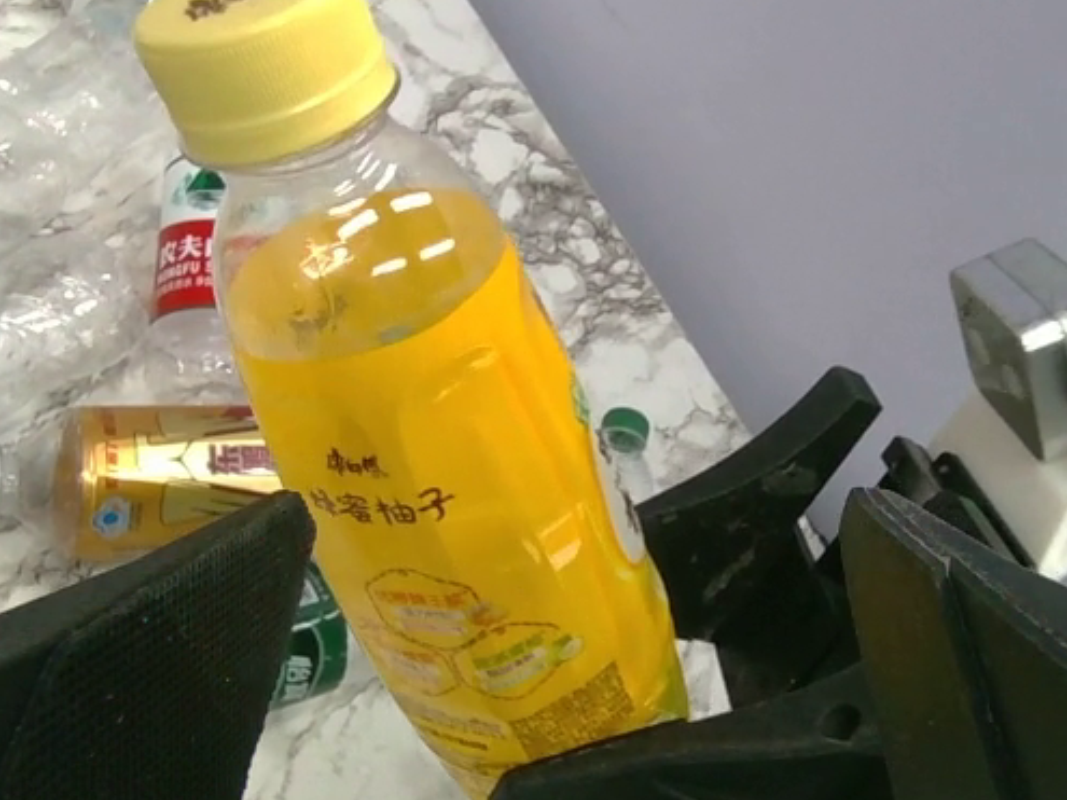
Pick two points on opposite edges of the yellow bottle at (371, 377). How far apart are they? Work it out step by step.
Real size: about 5.4 cm
Opposite edges: (262, 427), (537, 304)
Size in pixels = sqrt((537 - 262)^2 + (427 - 304)^2) = 301 px
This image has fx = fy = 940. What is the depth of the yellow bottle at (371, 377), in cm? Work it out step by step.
Depth = focal length * real size / size in pixels = 940 * 5.4 / 301 = 16.9 cm
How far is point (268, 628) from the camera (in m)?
0.132
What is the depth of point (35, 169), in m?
0.468
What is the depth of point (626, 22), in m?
0.718
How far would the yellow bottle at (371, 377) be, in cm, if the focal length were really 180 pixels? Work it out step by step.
Depth = focal length * real size / size in pixels = 180 * 5.4 / 301 = 3.2 cm
